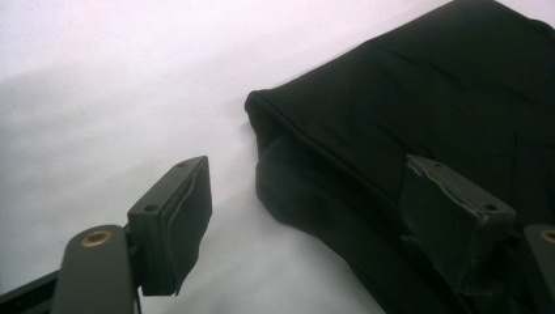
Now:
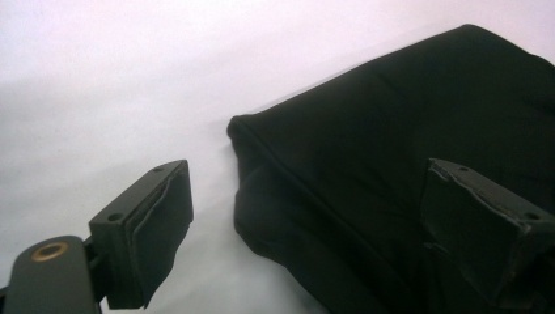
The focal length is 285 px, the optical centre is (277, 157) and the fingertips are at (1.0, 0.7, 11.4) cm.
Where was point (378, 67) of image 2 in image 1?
[385, 43]
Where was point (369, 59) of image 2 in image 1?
[376, 35]
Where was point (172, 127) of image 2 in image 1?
[191, 107]
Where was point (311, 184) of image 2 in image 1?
[333, 149]
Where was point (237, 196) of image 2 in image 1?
[258, 168]
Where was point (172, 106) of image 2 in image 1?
[190, 87]
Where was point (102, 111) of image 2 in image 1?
[124, 96]
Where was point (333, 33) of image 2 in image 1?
[340, 13]
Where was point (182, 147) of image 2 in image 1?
[202, 125]
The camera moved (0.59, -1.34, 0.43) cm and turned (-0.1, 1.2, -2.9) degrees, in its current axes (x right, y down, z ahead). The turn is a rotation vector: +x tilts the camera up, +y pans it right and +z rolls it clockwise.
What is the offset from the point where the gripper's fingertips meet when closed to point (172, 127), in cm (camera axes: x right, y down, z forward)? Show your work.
Match in image 1: (191, 107)
Lens distortion: small
Without the rotation = (191, 107) rotated by (0.1, -1.2, 2.9) degrees = (187, 102)
Shift in y = 102 - 127 = -25 px
Pixels from centre = 102 - 157 = -55 px
Depth = (focal length * move down - pixels from centre * move ahead) / shift = (285 * (-1.34) - (-55) * 0.43) / (-25) = (-381.9 - (-23.65)) / (-25) = -358.25 / (-25) = 14.3 cm
Right of the camera = (x - centre x) * depth / focal length = (172 - 277) * 14.3 / 285 = -5.3 cm
Down from the camera = (y - centre y) * depth / focal length = (127 - 157) * 14.3 / 285 = -1.5 cm
Offset = (right, down, depth) - fingertips = (-5.3, -1.5, 14.3) - (1.0, 0.7, 11.4) = (-6.3, -2.2, 2.9) cm
Between the fingers? no
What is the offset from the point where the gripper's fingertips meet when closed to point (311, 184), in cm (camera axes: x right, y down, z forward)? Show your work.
Match in image 1: (333, 149)
Lens distortion: small
Without the rotation = (333, 149) rotated by (0.1, -1.2, 2.9) degrees = (327, 151)
Shift in y = 151 - 184 = -33 px
Pixels from centre = 151 - 157 = -6 px
Depth = (focal length * move down - pixels from centre * move ahead) / shift = (285 * (-1.34) - (-6) * 0.43) / (-33) = (-381.9 - (-2.58)) / (-33) = -379.32 / (-33) = 11.5 cm
Right of the camera = (x - centre x) * depth / focal length = (311 - 277) * 11.5 / 285 = 1.4 cm
Down from the camera = (y - centre y) * depth / focal length = (184 - 157) * 11.5 / 285 = 1.1 cm
Offset = (right, down, depth) - fingertips = (1.4, 1.1, 11.5) - (1.0, 0.7, 11.4) = (0.4, 0.4, 0.1) cm
Between the fingers? yes
